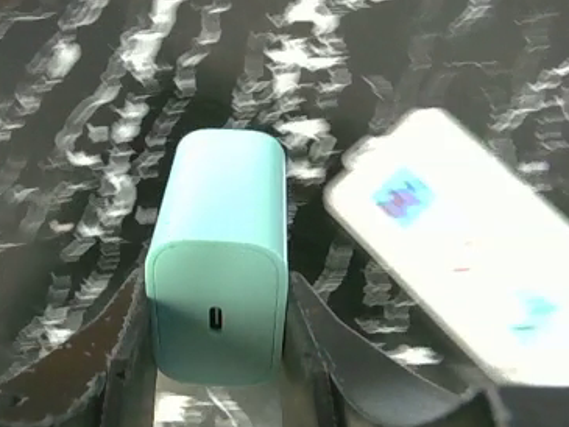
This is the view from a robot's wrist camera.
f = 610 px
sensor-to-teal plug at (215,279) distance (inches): 4.6
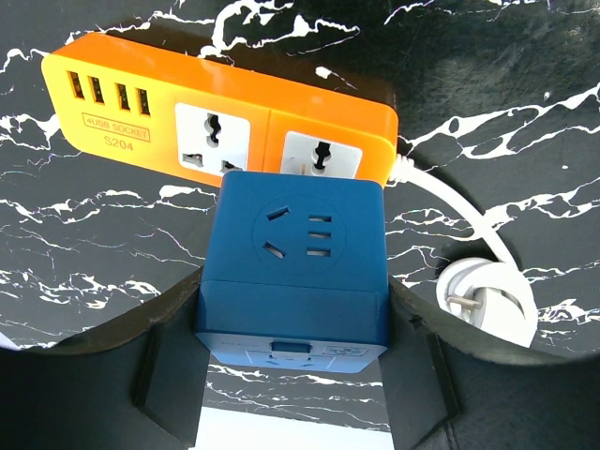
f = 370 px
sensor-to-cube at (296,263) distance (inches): 4.5
